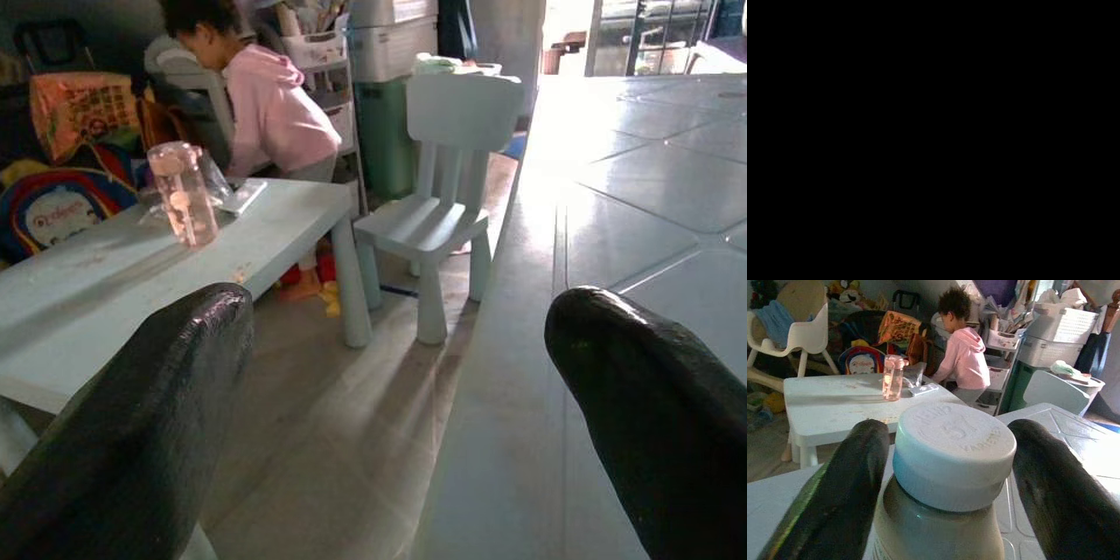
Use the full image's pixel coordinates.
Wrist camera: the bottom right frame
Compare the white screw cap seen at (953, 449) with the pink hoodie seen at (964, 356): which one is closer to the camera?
white screw cap
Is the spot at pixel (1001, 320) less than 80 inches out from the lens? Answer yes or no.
Yes.
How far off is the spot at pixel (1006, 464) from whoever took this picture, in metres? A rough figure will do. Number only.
0.07
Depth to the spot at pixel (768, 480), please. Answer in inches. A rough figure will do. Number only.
9
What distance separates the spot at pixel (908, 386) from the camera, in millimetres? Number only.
1046
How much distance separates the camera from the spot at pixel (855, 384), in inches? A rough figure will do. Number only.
41
